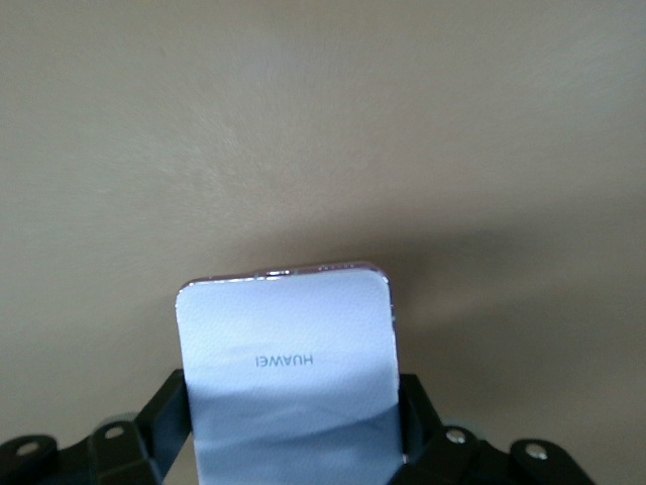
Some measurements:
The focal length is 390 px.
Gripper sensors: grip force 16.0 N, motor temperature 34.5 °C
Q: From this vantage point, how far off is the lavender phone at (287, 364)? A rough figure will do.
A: 13 cm
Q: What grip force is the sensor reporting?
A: The grip force is 16.0 N.
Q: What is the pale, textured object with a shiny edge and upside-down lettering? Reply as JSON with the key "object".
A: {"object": "phone"}
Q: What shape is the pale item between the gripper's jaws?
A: It is a flat rectangle with rounded corners.
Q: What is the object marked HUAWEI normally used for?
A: It is normally used for making calls, sending messages and running apps.
